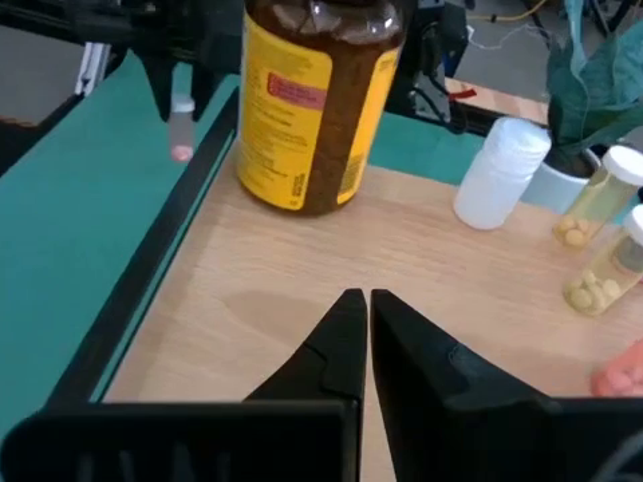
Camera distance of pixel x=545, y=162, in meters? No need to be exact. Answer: 0.48 meters.
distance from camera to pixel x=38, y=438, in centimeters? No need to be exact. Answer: 4 centimeters.
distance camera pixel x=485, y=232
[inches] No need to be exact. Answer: 10 inches.
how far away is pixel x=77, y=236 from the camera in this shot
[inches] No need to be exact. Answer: 15 inches.
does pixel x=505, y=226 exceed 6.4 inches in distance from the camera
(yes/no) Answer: Yes.
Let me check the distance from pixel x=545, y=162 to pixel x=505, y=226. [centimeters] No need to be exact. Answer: 26 centimeters.
